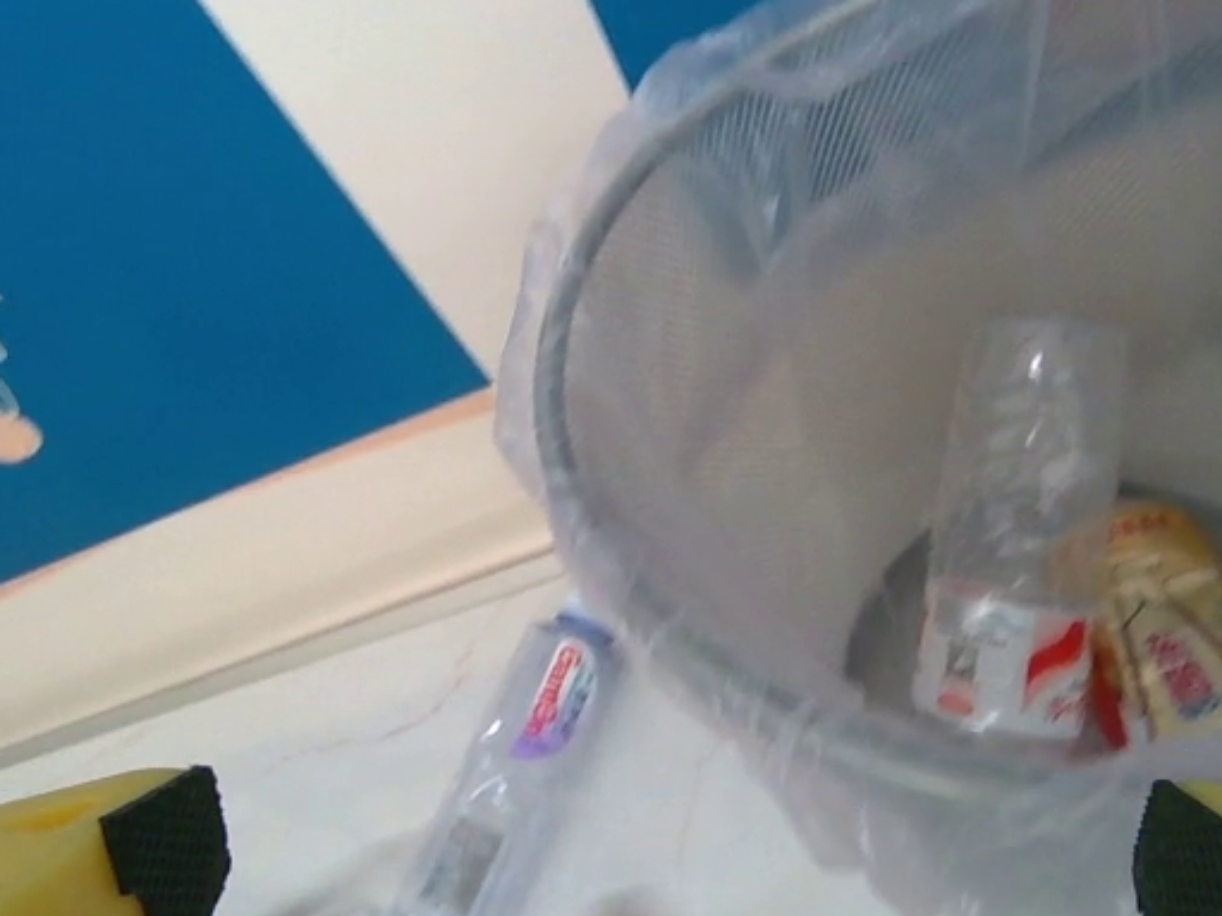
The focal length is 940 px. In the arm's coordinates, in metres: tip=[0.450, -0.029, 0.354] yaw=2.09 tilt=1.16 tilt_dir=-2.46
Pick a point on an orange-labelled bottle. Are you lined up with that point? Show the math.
Orange-labelled bottle: at (1175, 627)
Going straight down, the gripper lands: below the image
Offset right in the image ~ 0.103 m
Offset up in the image ~ 0.147 m
Image right, in the arm's axes = (cos(yaw), sin(yaw)) = (cos(2.09), sin(2.09)) = (-0.496, 0.868)
Image up, in the arm's axes = (-sin(yaw), cos(yaw)) = (-0.868, -0.496)
Move = offset right * image right + offset up * image up = 0.103 * (-0.496, 0.868) + 0.147 * (-0.868, -0.496) = (-0.179, 0.016) m
Target = tip + move = (0.450, -0.029) + (-0.179, 0.016) = (0.271, -0.013) m
Length of the move = sqrt((-0.179)**2 + 0.016**2) = 0.180 m
Lined up (within 0.02 m)? 0.180 >= 0.02, so no
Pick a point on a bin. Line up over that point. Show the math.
Bin: at (697, 221)
Going straight down, the gripper lands: below the image
Offset right in the image ~ -0.024 m
Offset up in the image ~ 0.213 m
Image right, in the arm's axes = (cos(yaw), sin(yaw)) = (cos(2.09), sin(2.09)) = (-0.496, 0.868)
Image up, in the arm's axes = (-sin(yaw), cos(yaw)) = (-0.868, -0.496)
Move = offset right * image right + offset up * image up = -0.024 * (-0.496, 0.868) + 0.213 * (-0.868, -0.496) = (-0.173, -0.126) m
Target = tip + move = (0.450, -0.029) + (-0.173, -0.126) = (0.277, -0.155) m
Length of the move = sqrt((-0.173)**2 + (-0.126)**2) = 0.214 m
Lined up to begin with (within 0.02 m)? 0.214 >= 0.02, so no
